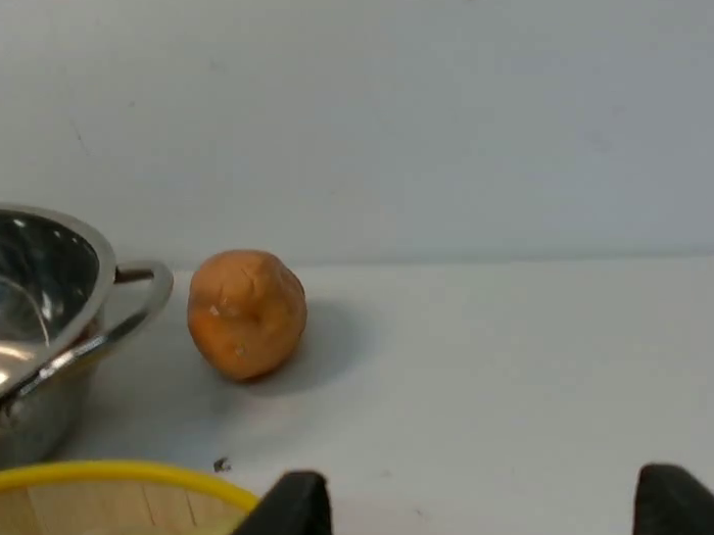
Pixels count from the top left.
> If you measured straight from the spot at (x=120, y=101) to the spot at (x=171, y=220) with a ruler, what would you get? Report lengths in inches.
3.2 inches
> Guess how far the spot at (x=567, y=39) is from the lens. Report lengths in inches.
20.0 inches
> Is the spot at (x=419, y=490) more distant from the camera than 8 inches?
yes
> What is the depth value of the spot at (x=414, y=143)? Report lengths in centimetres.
56.0 centimetres
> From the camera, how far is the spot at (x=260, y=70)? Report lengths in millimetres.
557 millimetres
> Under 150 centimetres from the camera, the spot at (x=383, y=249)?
yes
